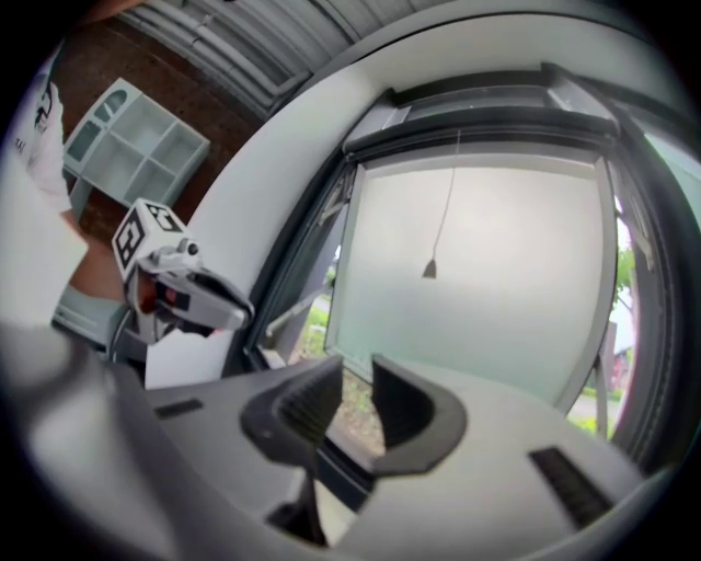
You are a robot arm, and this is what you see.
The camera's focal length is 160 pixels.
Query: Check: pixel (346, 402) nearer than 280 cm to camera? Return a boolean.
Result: true
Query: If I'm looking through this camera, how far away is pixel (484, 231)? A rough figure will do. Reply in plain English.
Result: About 34 cm.
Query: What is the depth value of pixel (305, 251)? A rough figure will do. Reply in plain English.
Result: 51 cm from the camera.
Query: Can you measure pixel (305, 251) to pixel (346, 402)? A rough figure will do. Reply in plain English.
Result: Roughly 163 cm.
